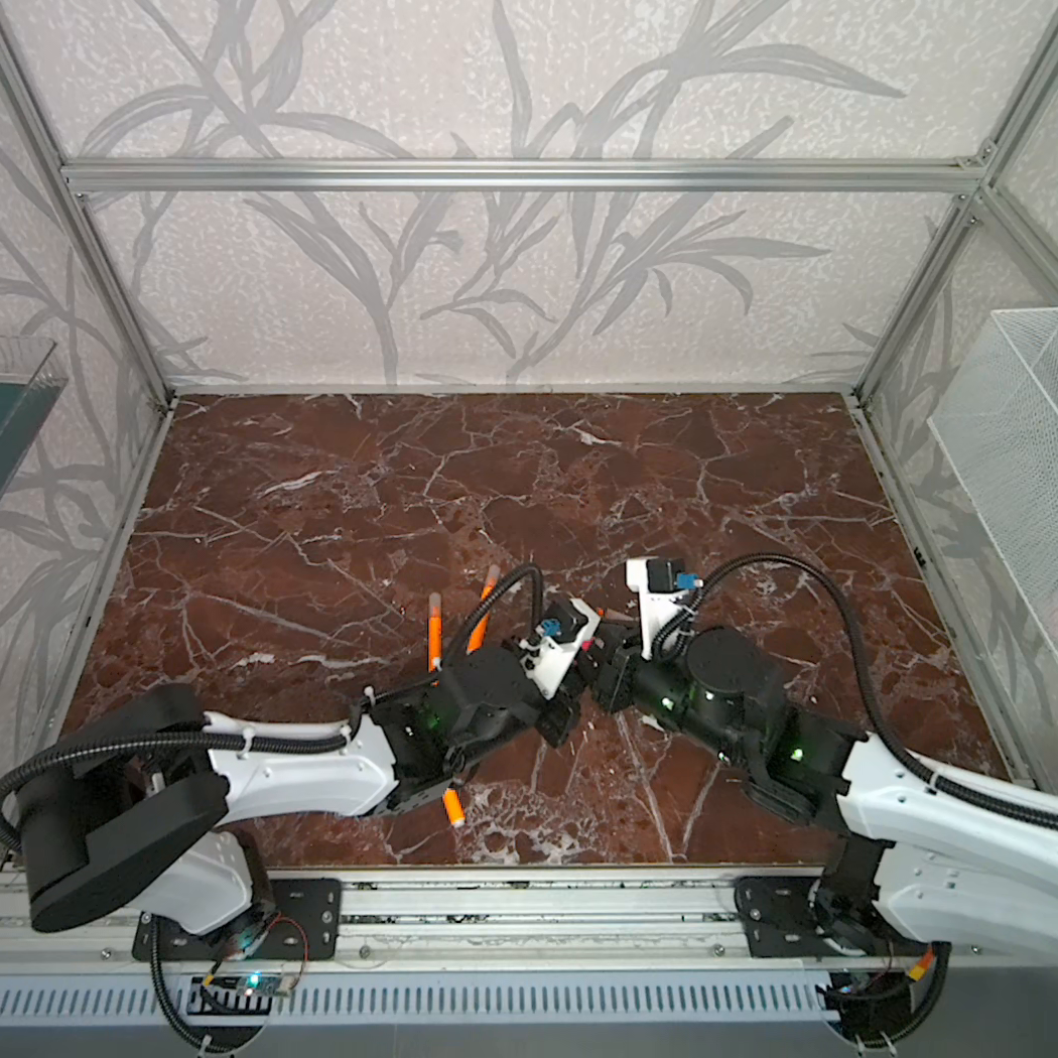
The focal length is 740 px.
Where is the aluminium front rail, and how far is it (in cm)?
(396, 926), 76.3 cm
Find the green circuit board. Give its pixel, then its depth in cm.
(256, 983), 71.9 cm
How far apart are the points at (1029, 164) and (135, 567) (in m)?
1.27
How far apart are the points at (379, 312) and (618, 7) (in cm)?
53.6
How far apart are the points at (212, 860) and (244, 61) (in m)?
0.84
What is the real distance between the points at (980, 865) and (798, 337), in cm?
85.9
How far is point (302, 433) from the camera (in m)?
1.19
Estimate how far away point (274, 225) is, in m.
1.04
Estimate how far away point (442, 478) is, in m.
1.13
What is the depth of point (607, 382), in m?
1.28
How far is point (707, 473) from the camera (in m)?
1.13
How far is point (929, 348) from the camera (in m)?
1.13
